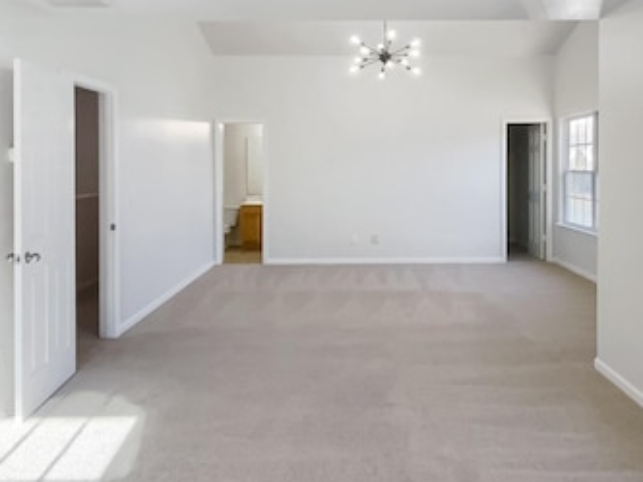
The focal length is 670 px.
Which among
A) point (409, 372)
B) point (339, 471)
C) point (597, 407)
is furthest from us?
point (409, 372)

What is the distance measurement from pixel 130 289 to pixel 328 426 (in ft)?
9.79

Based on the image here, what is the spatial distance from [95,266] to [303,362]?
164 inches

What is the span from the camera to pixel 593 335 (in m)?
5.03

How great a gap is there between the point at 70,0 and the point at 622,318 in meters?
3.48

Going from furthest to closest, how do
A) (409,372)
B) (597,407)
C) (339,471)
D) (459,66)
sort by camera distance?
(459,66) > (409,372) > (597,407) > (339,471)

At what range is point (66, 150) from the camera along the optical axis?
4.09 m

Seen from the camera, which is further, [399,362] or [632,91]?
[399,362]

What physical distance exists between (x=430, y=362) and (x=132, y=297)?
2.76 m

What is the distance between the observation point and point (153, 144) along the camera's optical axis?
21.1 ft

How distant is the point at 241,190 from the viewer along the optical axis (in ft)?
40.8

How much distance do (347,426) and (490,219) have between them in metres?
6.42

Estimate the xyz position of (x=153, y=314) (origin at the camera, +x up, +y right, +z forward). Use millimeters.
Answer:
(-675, -1509, 6203)

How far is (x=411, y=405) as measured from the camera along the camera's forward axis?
3.65m

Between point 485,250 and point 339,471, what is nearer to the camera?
point 339,471

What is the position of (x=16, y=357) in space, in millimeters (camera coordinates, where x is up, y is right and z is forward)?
(-586, -1520, 3459)

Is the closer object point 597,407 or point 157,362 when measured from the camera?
point 597,407

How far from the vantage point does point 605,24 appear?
12.7 feet

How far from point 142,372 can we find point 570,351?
2915 mm

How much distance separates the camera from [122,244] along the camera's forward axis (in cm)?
563

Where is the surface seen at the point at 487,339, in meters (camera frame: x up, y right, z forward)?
(-0.75, 1.26, 5.02)

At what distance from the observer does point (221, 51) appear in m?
9.10

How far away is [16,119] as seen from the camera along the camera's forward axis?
3.39 m
